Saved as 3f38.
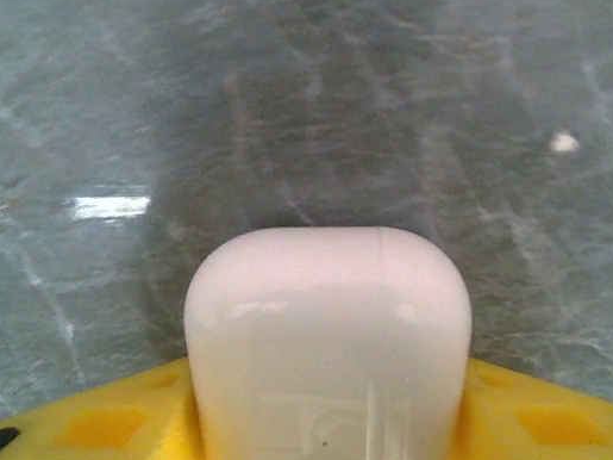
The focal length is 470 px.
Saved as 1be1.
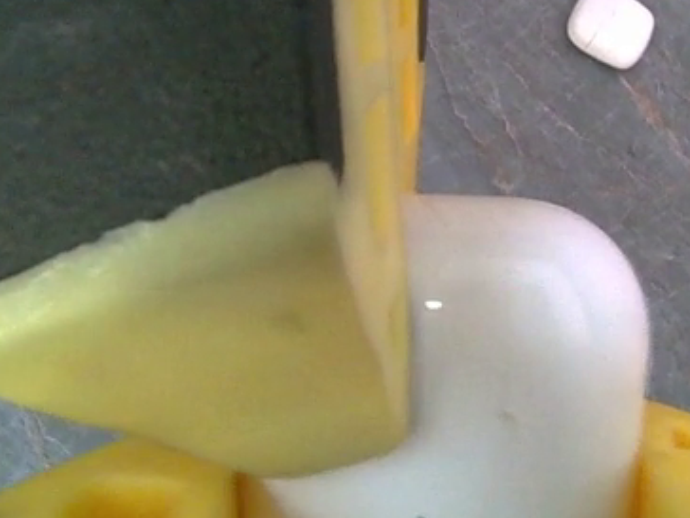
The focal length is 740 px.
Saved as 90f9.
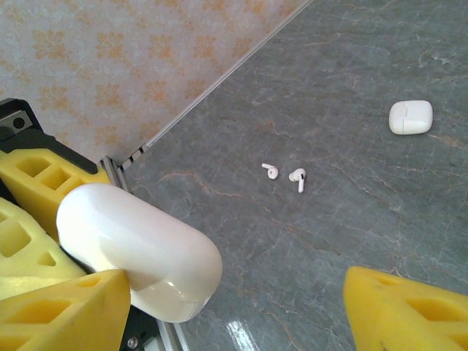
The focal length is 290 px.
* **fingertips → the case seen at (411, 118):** 0.334m
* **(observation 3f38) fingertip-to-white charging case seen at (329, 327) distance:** 0.033m
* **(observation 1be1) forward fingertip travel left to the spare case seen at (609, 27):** 0.326m
